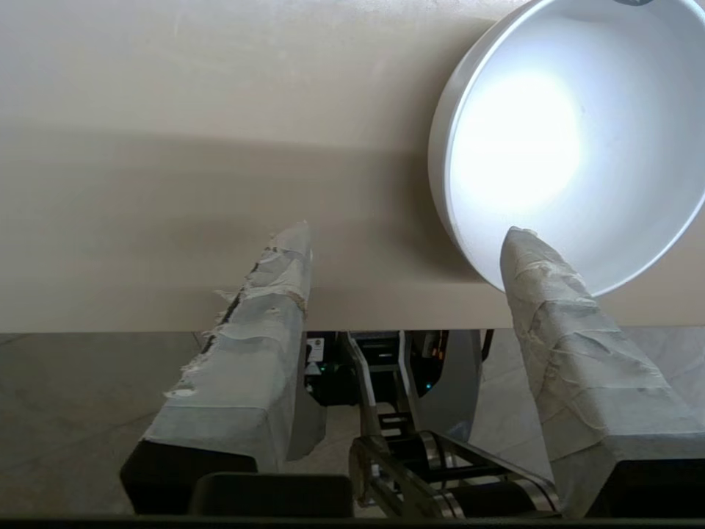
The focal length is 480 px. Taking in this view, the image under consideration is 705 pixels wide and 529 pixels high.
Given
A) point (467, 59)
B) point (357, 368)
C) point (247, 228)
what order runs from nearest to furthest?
point (467, 59) → point (247, 228) → point (357, 368)

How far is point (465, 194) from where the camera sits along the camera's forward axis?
0.215 m

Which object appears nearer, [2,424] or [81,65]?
[81,65]

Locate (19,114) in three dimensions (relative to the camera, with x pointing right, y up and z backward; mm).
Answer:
(-124, 56, -181)

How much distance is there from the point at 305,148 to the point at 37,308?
135 millimetres

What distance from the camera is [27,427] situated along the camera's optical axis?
4.076 ft

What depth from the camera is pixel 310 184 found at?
21.6cm

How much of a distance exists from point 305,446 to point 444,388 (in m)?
0.355

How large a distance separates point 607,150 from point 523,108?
0.141 feet

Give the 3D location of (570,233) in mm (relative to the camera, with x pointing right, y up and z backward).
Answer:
(98, 14, -211)

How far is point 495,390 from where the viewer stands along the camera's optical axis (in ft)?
4.794

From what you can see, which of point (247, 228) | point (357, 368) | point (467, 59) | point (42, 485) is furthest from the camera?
point (42, 485)

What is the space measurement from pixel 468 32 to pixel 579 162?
0.253 feet

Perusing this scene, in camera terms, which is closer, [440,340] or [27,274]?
[27,274]

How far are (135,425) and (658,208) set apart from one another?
1389mm

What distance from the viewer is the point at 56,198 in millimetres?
194

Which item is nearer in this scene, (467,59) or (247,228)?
(467,59)

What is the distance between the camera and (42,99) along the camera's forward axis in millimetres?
181

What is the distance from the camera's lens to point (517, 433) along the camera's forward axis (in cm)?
157.1

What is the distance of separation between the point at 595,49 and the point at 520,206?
7.1 cm

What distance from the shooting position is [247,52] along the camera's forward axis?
0.190 m

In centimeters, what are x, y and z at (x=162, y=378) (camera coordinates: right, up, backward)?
(-49.5, -29.7, -125.6)

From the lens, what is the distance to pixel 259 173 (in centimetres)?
20.9
